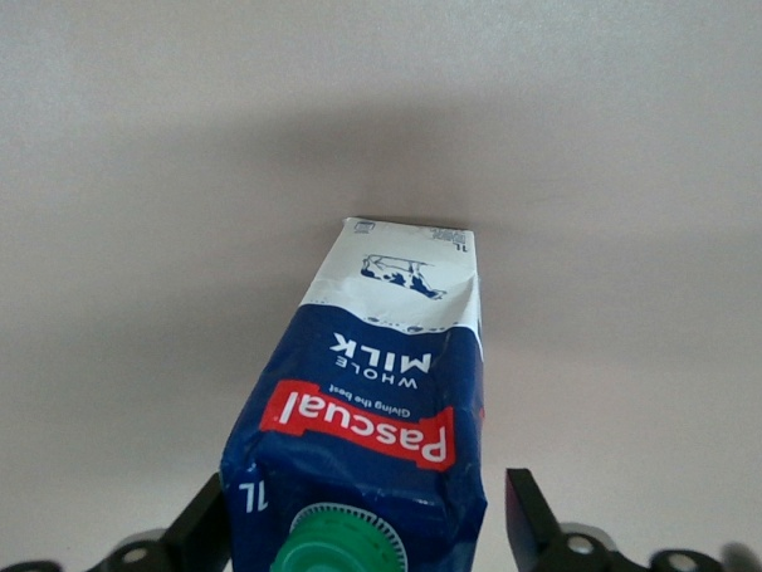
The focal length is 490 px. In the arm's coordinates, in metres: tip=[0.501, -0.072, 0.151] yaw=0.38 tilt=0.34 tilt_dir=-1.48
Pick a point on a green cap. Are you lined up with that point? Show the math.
Green cap: pixel (338, 565)
Spot straight below the gripper: (408, 296)
Gap right in the picture ≈ -0.002 m
Gap up in the picture ≈ 0.014 m (measured in the arm's xy plane; from this camera angle, the point appears below the landing spot)
Picture right, in the arm's axes = (cos(yaw), sin(yaw)) = (cos(0.38), sin(0.38)) = (0.929, 0.371)
Picture up, in the arm's axes = (-sin(yaw), cos(yaw)) = (-0.371, 0.929)
Move = gap right × picture right + gap up × picture up = -0.002 × (0.929, 0.371) + 0.014 × (-0.371, 0.929) = (-0.007, 0.012) m
Target = tip + move = (0.501, -0.072) + (-0.007, 0.012) = (0.494, -0.060) m
Length of the move = √((-0.007)² + 0.012²) = 0.014 m
Lined up (within 0.02 m)? 0.014 < 0.02, so yes
